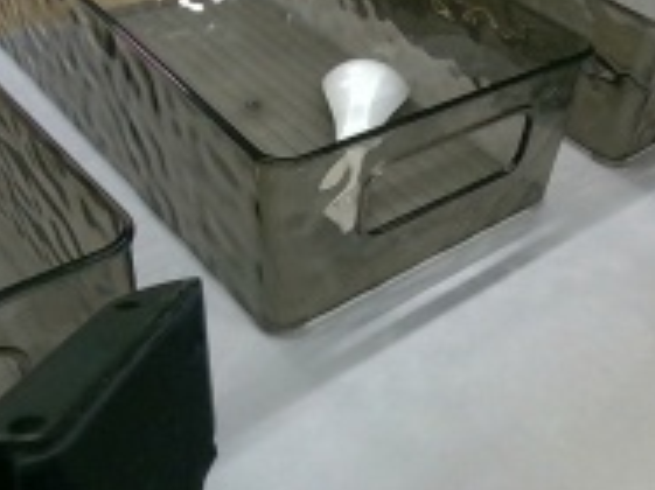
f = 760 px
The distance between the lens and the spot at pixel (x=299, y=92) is 39.2 cm.
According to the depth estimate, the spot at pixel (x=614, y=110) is 34.7 cm from the camera.
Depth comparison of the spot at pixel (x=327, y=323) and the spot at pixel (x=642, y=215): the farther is the spot at pixel (x=642, y=215).
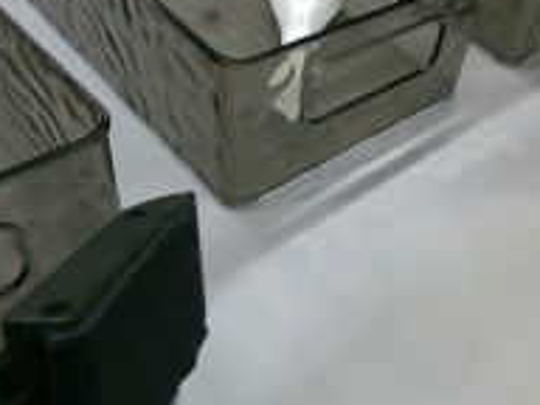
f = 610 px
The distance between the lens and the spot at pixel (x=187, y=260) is 9.3 cm.
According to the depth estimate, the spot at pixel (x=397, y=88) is 28.2 cm from the camera.
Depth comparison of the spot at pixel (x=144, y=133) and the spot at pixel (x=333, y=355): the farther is the spot at pixel (x=144, y=133).
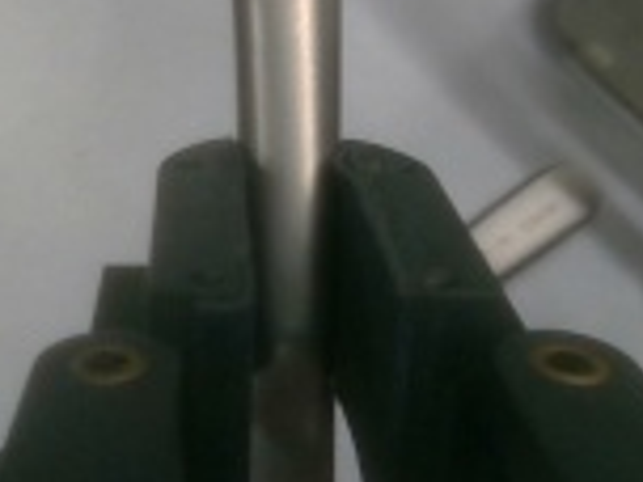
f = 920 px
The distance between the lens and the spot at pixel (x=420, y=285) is 7.3 cm.
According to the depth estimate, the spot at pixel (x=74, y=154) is 18.0 cm from the camera.
